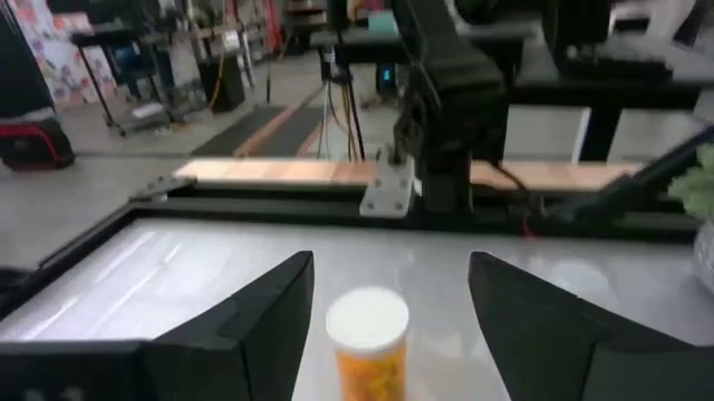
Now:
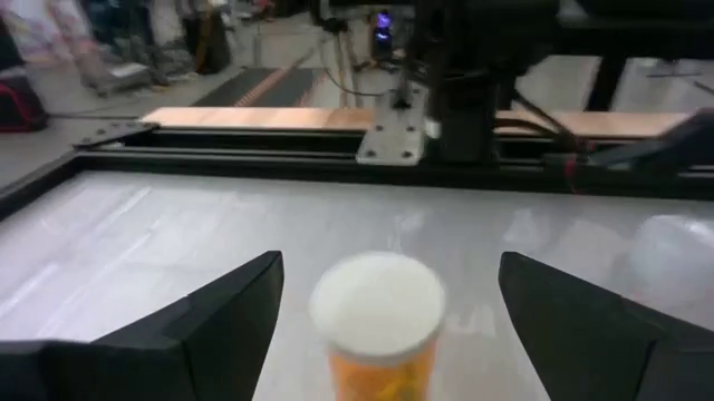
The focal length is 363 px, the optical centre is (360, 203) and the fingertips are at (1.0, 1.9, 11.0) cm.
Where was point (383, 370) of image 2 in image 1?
[373, 365]
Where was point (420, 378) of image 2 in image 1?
[400, 374]
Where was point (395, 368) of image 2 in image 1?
[381, 364]
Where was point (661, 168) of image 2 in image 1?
[595, 219]
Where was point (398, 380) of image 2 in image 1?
[385, 375]
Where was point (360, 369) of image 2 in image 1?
[358, 365]
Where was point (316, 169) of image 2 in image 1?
[326, 218]
